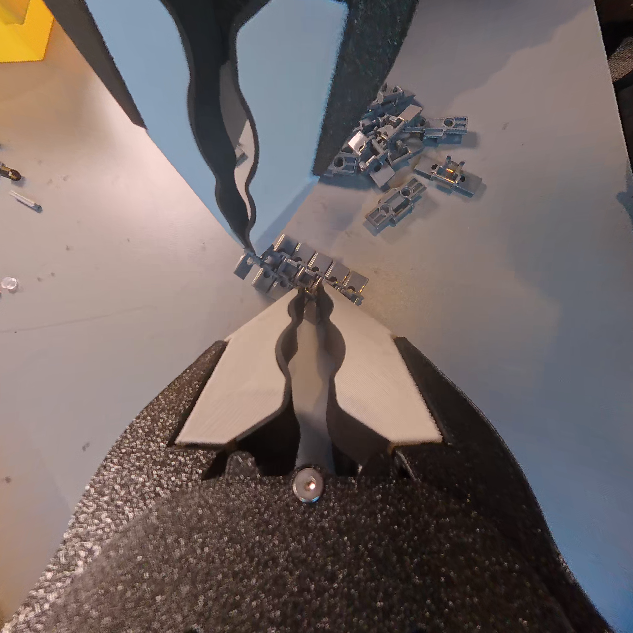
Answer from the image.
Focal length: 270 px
Work out whether the spot at (x=207, y=406) or the spot at (x=395, y=272) is the more distant one.
Answer:
the spot at (x=395, y=272)
So how far away from us is the spot at (x=607, y=21) in this picture in cm? No need to be exact.
Answer:
24 cm
Need the farther of the spot at (x=284, y=80) and the spot at (x=587, y=448) from the camera.
Answer:
the spot at (x=587, y=448)
What's the camera depth reading for the spot at (x=46, y=145) in cm? No need to be exact.
Answer:
20 cm
Distance of the spot at (x=6, y=297) from the lens in cm? No need to be exact.
Answer:
18 cm
